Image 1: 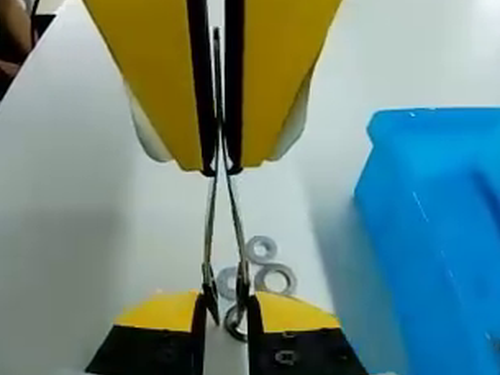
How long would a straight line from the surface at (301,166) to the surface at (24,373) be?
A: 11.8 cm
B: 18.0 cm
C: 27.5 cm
B: 18.0 cm
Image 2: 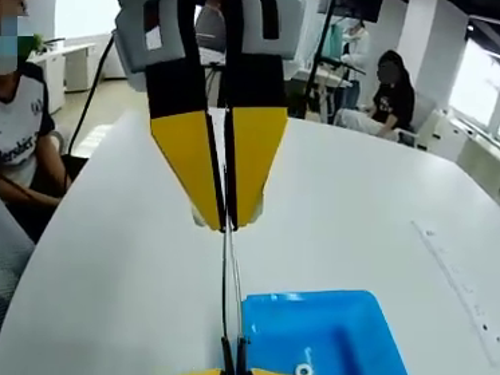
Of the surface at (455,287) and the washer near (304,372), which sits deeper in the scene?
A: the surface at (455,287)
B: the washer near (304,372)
A: the surface at (455,287)
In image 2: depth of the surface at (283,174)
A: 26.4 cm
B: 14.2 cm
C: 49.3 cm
C: 49.3 cm
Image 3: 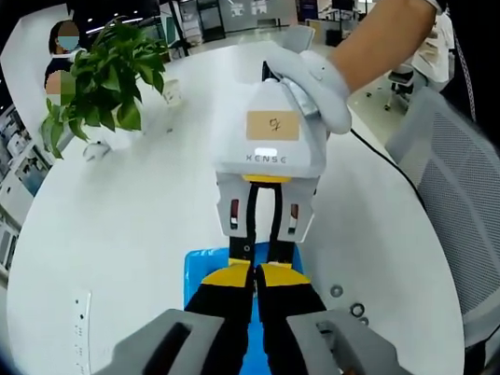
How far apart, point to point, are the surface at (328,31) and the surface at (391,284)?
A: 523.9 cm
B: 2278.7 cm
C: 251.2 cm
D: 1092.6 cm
A: 523.9 cm
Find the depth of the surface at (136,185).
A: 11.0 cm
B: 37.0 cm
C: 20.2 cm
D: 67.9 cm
B: 37.0 cm
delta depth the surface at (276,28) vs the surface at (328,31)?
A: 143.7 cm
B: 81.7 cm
B: 81.7 cm
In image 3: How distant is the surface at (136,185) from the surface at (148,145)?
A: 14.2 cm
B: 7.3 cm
A: 14.2 cm
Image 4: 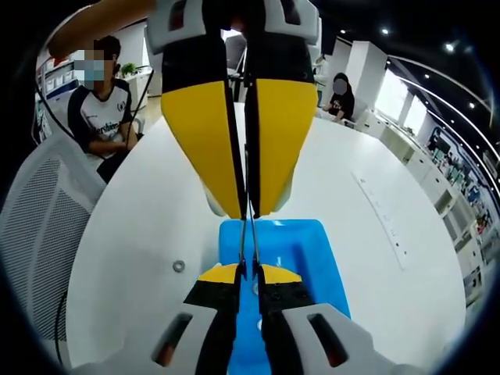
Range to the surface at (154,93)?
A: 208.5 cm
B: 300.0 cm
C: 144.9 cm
B: 300.0 cm
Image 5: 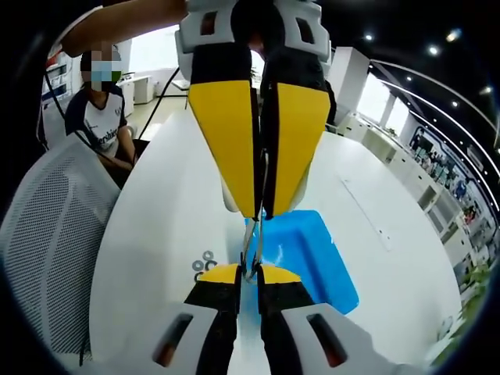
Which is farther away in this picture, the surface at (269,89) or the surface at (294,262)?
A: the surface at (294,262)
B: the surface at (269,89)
A: the surface at (294,262)
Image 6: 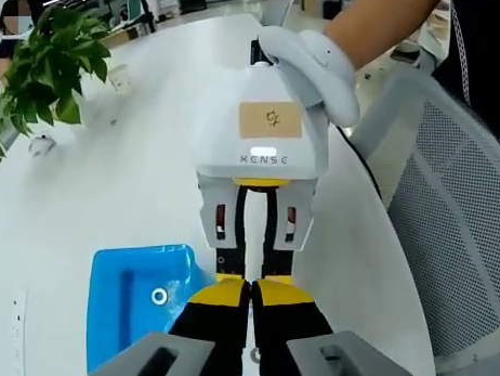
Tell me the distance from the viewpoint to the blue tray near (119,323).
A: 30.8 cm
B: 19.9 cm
B: 19.9 cm
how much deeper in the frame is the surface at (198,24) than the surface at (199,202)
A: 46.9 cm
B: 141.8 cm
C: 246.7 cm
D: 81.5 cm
D: 81.5 cm
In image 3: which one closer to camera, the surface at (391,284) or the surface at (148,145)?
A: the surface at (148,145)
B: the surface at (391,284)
B: the surface at (391,284)
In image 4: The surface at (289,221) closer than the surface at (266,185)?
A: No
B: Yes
A: No
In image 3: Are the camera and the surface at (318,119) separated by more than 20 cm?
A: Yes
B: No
B: No
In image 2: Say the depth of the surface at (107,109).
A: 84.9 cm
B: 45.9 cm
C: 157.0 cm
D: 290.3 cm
D: 290.3 cm
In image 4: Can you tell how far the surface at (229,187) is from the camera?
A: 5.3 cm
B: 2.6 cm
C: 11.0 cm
A: 5.3 cm
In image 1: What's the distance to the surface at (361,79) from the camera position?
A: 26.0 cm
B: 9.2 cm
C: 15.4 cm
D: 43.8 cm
A: 26.0 cm
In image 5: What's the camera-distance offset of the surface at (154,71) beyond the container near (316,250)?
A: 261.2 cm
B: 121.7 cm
A: 261.2 cm
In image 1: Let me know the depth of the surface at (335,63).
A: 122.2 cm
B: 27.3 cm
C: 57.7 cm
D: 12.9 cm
B: 27.3 cm
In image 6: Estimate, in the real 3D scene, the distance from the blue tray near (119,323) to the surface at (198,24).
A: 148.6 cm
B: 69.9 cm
A: 148.6 cm
